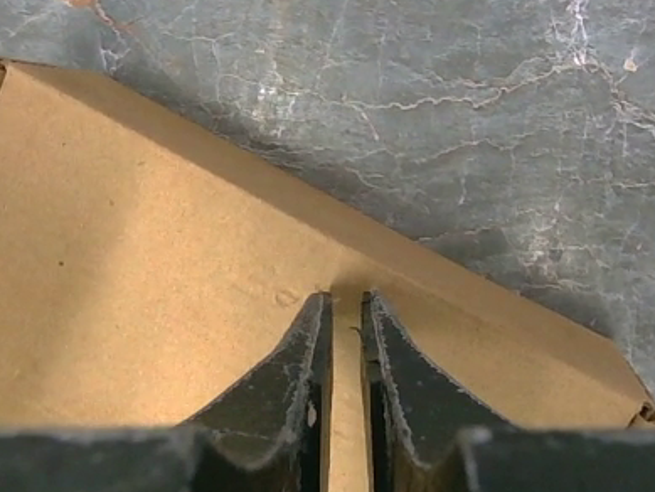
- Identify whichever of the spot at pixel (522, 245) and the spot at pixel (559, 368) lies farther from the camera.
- The spot at pixel (522, 245).
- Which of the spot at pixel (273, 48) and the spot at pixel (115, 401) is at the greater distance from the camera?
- The spot at pixel (273, 48).
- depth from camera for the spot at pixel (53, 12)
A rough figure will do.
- About 0.21 meters.
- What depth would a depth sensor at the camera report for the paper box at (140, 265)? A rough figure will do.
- About 0.16 meters.
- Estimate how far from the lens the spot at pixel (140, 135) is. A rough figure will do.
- About 0.16 meters.
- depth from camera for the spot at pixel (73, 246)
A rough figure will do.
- About 0.17 meters.
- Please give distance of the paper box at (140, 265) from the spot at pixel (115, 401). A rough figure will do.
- About 0.04 meters.
